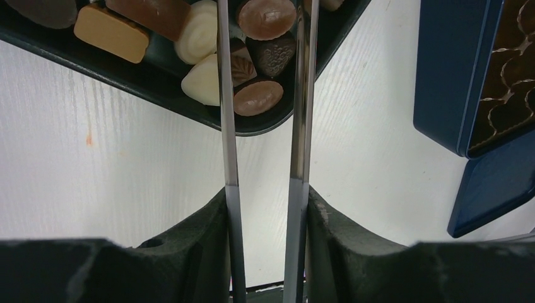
If the camera pans right, does the lid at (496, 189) leave the frame later or earlier than whatever is at the centre right now? later
Is a rightward sweep from the image centre the one that risks meeting the lid? yes
